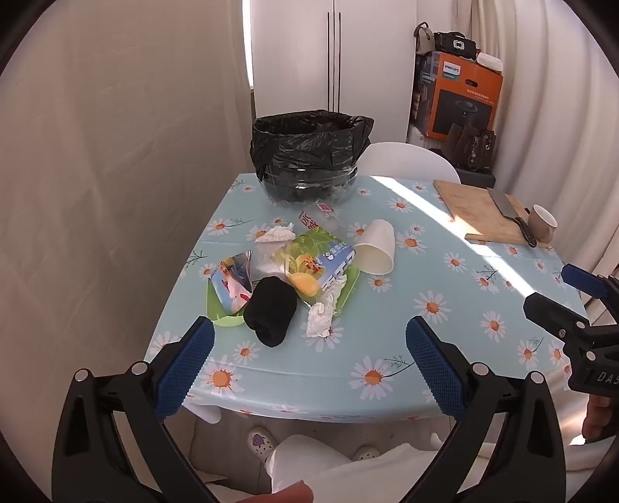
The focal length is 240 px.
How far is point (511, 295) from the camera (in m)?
0.346
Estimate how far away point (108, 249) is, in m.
0.400
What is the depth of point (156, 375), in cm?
6.2
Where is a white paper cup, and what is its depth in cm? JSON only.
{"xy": [375, 250], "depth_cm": 37.7}
